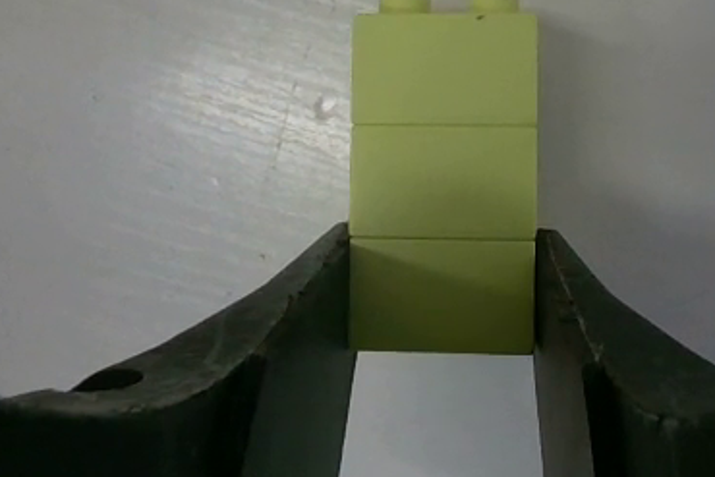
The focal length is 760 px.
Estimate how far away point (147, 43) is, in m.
0.17
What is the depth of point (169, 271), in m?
0.18
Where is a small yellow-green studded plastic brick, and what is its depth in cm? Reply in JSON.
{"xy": [460, 298], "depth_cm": 12.8}
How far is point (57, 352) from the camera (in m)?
0.19
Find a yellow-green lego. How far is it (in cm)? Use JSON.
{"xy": [443, 82], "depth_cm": 12.9}
